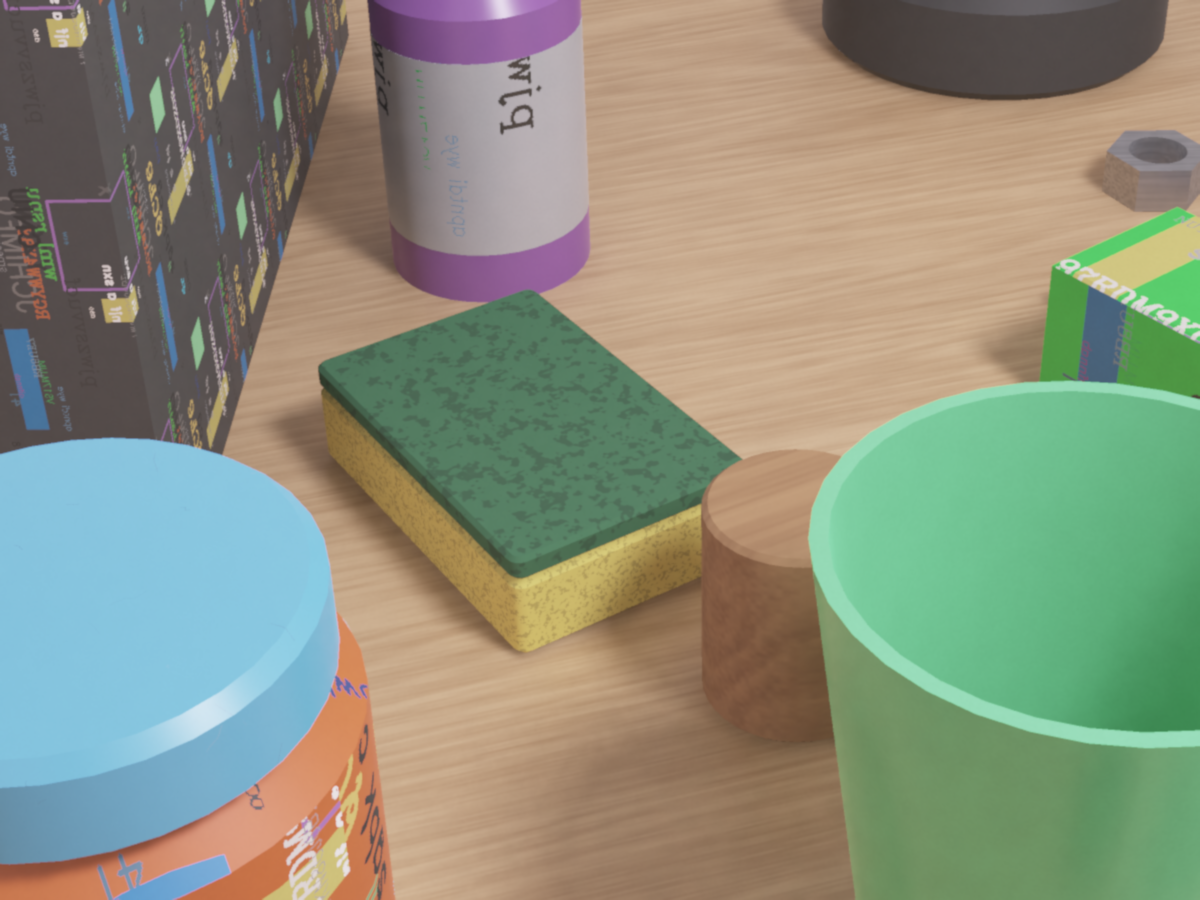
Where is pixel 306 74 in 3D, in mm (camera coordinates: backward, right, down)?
(-643, -90, -116)

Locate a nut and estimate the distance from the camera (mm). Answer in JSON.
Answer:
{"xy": [1153, 170], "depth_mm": 600}

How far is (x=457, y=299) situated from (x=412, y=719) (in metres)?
0.170

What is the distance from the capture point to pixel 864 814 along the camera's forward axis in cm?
32.9

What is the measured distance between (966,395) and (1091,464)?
1.02 inches

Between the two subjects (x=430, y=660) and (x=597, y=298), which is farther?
(x=597, y=298)

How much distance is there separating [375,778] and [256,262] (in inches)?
13.01

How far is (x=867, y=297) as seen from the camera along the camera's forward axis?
57.4 centimetres

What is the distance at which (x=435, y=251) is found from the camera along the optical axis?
22.56 inches

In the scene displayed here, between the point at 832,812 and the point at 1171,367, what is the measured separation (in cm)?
14.8

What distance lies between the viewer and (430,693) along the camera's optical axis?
44.7 centimetres

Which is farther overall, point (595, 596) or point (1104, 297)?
point (1104, 297)

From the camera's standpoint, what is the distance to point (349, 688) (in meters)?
0.247

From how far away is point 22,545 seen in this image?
242mm

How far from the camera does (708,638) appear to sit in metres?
0.431

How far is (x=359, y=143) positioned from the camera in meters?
0.660

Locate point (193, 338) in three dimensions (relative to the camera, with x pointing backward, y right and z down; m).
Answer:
(-0.491, -0.096, -0.026)

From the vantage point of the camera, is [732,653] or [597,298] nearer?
[732,653]
